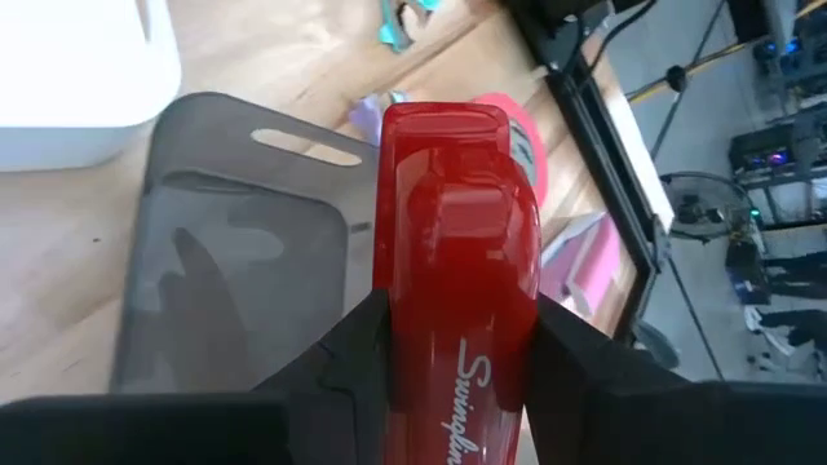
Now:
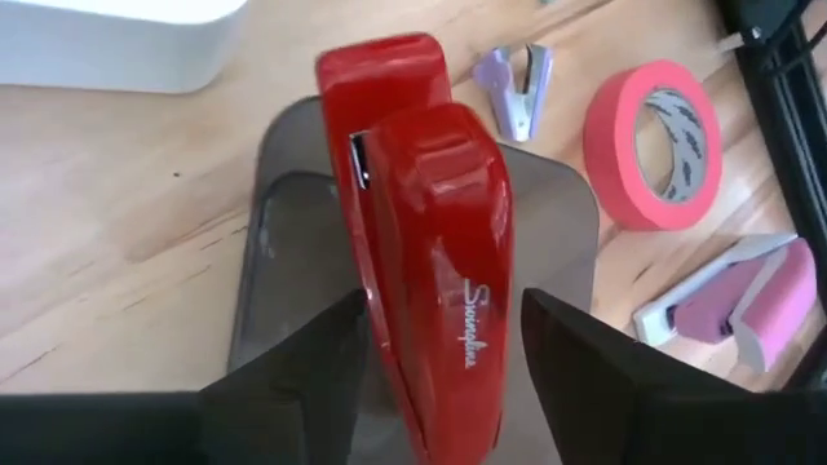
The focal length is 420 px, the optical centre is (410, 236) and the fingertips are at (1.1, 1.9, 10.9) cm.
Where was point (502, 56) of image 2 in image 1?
[371, 103]
